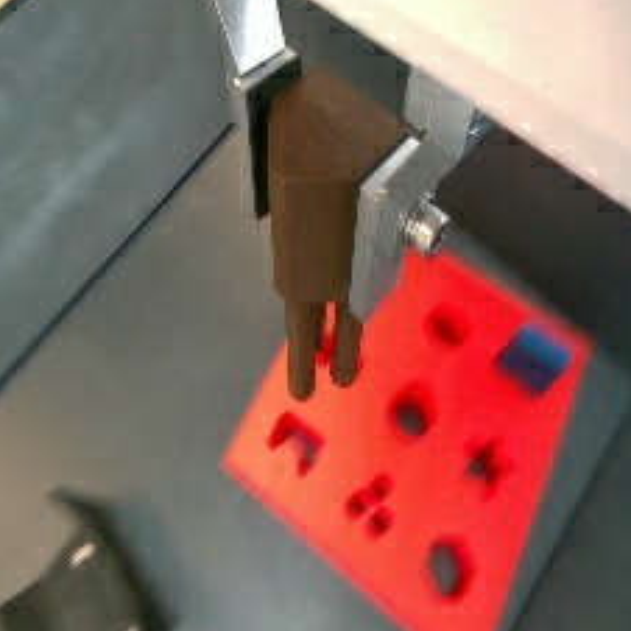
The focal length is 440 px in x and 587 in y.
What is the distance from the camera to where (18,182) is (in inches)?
18.00

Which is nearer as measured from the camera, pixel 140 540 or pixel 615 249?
pixel 615 249

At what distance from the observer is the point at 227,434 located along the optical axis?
0.434 metres

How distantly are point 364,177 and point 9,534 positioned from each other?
48.2 centimetres

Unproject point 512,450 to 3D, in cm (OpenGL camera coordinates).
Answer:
(16.1, -8.3, -36.0)

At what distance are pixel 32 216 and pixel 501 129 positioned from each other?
48.5cm

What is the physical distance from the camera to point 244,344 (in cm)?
46.3

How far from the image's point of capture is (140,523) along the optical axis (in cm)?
41.3

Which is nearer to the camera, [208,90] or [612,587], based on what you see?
[612,587]

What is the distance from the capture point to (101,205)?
49.6 centimetres

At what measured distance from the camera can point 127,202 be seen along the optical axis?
50.8 cm

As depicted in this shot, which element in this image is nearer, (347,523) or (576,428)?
(347,523)

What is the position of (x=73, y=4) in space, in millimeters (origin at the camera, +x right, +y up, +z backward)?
(-264, 256, -466)

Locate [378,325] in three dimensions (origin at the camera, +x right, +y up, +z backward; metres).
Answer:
(0.057, -0.007, -0.404)

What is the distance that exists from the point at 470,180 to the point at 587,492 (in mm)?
242

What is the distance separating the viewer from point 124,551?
1.288 ft

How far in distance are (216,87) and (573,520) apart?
51.9 centimetres

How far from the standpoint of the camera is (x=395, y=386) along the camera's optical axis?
385mm

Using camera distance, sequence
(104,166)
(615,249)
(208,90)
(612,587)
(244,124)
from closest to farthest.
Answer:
(244,124) < (612,587) < (615,249) < (104,166) < (208,90)

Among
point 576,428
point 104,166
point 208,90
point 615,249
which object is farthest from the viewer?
point 208,90

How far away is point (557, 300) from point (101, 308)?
19.18 inches

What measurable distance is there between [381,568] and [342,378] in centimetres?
20.4

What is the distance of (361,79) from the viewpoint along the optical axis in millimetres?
482
